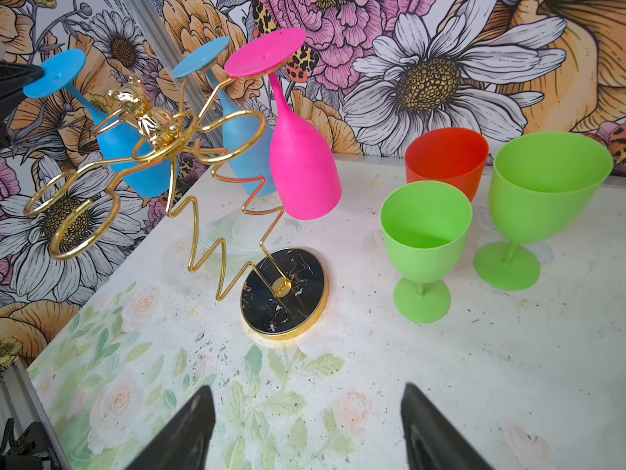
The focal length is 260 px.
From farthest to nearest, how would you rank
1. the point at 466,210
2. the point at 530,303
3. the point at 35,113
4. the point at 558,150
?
the point at 35,113, the point at 530,303, the point at 558,150, the point at 466,210

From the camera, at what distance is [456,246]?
240 mm

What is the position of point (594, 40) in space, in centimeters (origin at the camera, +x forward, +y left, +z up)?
(33.6, -33.6, 21.7)

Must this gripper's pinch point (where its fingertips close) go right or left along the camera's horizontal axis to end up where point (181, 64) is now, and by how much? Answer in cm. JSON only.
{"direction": "left", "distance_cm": 14.9}

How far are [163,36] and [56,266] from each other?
579 mm

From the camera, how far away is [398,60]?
1.504ft

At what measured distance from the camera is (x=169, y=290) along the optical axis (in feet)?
1.790

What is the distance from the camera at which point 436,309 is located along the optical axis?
0.362 meters

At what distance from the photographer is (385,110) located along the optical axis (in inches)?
20.98

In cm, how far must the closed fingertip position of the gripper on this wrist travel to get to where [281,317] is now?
32.3

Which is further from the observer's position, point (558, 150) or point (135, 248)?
point (135, 248)

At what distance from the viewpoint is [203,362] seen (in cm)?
42.1

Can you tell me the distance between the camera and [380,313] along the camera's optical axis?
1.254 feet

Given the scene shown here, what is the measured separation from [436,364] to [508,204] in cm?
19.2

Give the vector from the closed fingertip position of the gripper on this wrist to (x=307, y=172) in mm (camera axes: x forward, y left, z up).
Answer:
(204, 4, 119)

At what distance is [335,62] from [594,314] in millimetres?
526

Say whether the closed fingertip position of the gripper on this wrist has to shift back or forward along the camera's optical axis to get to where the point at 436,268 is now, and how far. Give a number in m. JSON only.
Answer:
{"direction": "forward", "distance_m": 0.167}

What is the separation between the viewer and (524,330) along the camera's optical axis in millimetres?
318

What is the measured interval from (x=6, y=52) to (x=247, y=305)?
622 millimetres

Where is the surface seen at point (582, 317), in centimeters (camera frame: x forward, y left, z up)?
(31.0, -31.4, -9.0)

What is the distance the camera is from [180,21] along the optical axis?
63.3 centimetres

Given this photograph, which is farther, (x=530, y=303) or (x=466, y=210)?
(x=530, y=303)

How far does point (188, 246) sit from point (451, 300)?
1.795ft

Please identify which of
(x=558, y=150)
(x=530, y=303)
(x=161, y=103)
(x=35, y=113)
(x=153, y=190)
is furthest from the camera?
(x=161, y=103)

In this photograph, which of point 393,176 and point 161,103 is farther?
point 161,103

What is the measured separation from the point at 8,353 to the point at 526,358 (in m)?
0.955

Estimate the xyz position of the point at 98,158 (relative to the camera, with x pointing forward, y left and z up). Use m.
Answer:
(0.623, 0.513, 0.171)
